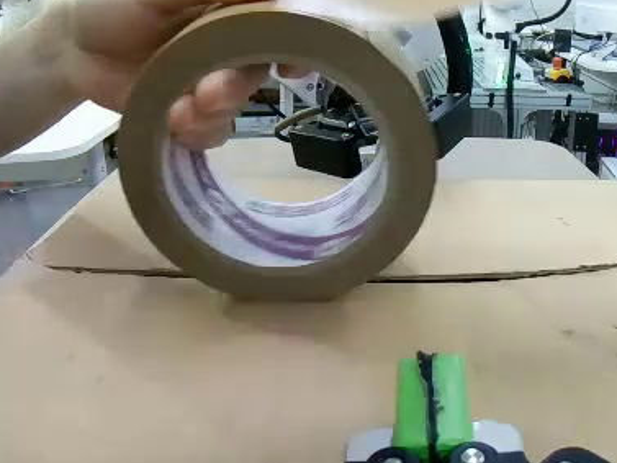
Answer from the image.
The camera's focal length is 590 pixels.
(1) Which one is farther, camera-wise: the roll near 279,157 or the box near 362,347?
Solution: The roll.
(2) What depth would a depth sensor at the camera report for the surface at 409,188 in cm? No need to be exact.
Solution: 20 cm.
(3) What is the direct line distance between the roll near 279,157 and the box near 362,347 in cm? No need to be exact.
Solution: 59 cm.
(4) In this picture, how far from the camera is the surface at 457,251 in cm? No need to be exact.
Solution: 24 cm.
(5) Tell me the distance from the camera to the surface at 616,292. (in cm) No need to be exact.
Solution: 20 cm.
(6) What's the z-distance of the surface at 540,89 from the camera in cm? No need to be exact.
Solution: 209 cm.
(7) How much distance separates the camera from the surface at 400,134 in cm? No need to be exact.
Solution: 20 cm.
